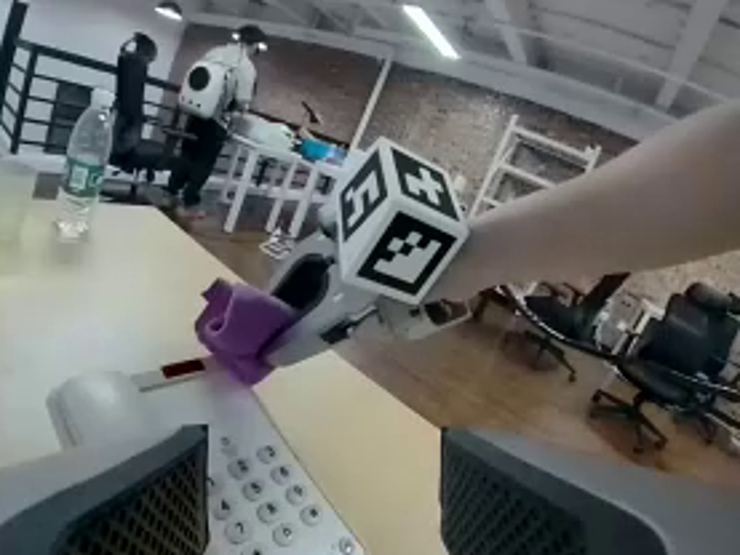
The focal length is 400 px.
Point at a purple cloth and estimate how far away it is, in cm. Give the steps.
Pixel: (239, 321)
Edges: (201, 312), (269, 344)
Apparent span = sqrt((269 - 201)^2 + (344 - 312)^2) = 75 px
True span ≈ 6.0 cm
Distance = focal length * true span / apparent span = 400 * 6.0 / 75 = 32.0 cm
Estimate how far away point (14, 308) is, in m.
0.39
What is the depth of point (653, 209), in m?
0.21
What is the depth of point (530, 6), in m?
3.52
